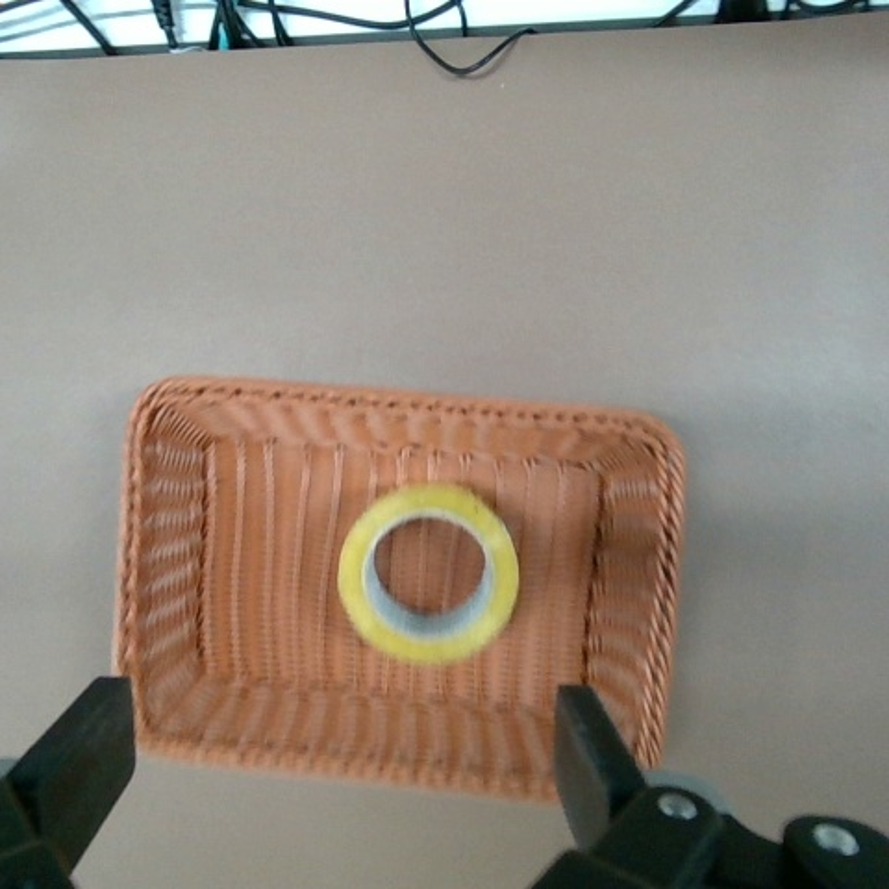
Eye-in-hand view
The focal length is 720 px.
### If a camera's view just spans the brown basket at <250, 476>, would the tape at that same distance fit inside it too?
yes

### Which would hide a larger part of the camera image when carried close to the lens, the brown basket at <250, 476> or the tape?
the brown basket

